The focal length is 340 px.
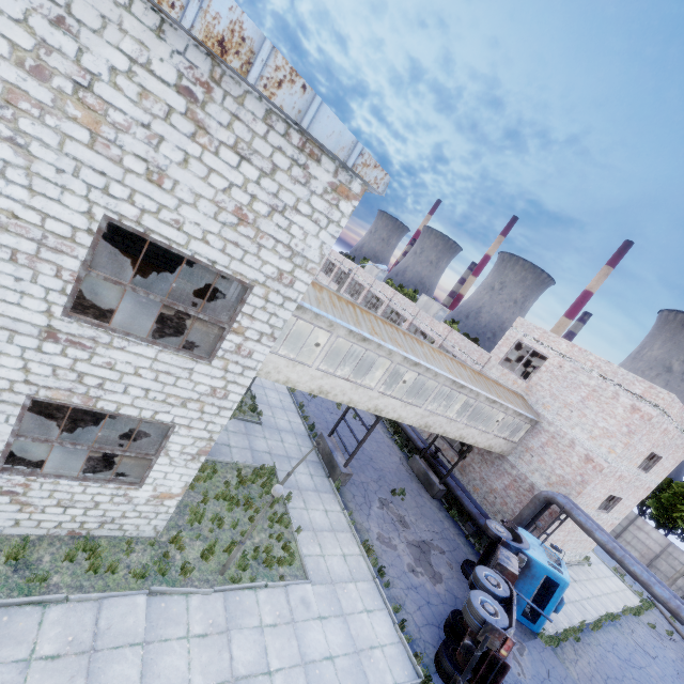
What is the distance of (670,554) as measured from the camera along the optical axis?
3184cm

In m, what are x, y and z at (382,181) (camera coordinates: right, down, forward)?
(0.85, -3.39, 7.21)

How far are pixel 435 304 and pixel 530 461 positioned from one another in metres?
19.9

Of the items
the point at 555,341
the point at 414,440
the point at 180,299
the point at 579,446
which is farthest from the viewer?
the point at 414,440

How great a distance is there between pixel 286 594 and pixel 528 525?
47.3 feet

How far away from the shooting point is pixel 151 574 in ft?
29.3

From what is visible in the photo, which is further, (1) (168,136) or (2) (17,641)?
(2) (17,641)

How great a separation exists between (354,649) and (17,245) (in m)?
13.1

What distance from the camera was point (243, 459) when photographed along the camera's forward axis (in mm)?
14680

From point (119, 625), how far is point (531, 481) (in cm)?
2064

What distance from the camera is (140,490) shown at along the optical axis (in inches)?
348

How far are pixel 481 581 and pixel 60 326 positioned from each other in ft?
47.8

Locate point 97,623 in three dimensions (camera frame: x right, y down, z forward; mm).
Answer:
(-5372, 6195, 7523)

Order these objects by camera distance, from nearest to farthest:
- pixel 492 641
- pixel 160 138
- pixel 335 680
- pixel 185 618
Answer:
pixel 160 138, pixel 185 618, pixel 335 680, pixel 492 641

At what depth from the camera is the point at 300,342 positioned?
15.9 meters

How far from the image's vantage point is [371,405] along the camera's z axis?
14602 mm

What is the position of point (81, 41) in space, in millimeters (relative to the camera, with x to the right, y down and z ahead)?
(-3704, -4282, 4867)

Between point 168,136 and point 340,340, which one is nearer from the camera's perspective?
point 168,136

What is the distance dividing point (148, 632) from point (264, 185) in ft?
33.6

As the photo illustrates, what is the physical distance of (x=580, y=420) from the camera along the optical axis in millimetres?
19438

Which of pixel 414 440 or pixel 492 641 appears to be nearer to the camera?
pixel 492 641

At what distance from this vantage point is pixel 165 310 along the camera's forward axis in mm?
11625

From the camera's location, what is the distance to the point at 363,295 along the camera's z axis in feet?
131
